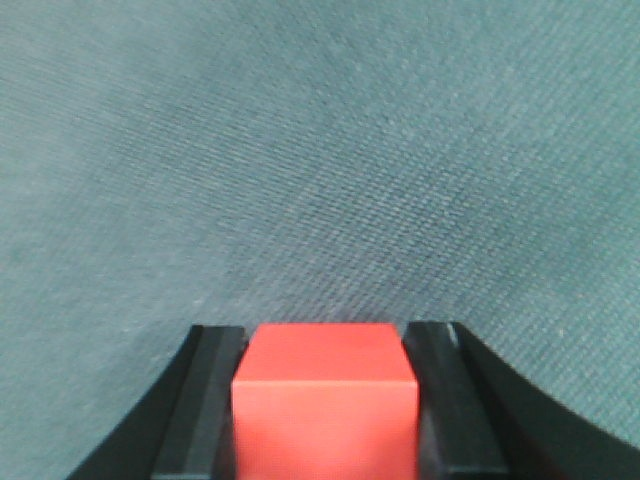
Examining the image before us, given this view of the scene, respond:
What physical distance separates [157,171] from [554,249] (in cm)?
10.6

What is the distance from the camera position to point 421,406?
0.092 metres

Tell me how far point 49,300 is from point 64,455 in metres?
0.044

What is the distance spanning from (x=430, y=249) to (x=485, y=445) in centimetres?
5.8

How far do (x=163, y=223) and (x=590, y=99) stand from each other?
0.375 ft

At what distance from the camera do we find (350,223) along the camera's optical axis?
0.130 m

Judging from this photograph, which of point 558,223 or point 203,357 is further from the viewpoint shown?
point 558,223

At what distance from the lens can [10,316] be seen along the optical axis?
139 millimetres

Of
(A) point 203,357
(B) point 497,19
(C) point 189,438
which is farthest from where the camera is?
(B) point 497,19

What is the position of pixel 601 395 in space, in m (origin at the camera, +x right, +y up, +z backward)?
(0.072, -0.044, -0.128)

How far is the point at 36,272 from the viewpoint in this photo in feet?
0.452

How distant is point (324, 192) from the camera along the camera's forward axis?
130 millimetres

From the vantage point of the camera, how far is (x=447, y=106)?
12.6cm

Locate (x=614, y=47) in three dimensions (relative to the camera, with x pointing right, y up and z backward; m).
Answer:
(0.073, 0.043, -0.122)

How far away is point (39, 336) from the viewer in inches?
5.47

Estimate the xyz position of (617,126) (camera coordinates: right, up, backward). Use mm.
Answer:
(74, 24, -123)

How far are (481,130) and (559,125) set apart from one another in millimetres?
19

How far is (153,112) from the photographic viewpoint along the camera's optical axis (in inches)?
5.21

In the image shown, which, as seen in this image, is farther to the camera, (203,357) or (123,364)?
(123,364)

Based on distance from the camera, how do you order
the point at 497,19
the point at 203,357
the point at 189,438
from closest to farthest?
the point at 189,438, the point at 203,357, the point at 497,19

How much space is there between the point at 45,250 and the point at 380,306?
0.093 m

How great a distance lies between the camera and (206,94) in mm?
131

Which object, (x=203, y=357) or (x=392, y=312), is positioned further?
(x=392, y=312)
